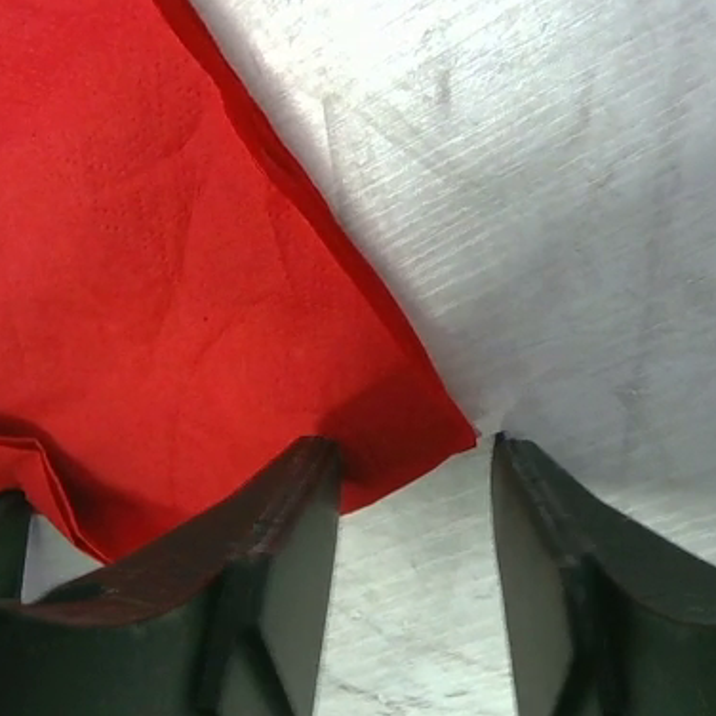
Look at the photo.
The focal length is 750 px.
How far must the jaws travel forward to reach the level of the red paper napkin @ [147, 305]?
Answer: Roughly 0.022 metres.
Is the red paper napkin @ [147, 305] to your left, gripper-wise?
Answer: yes
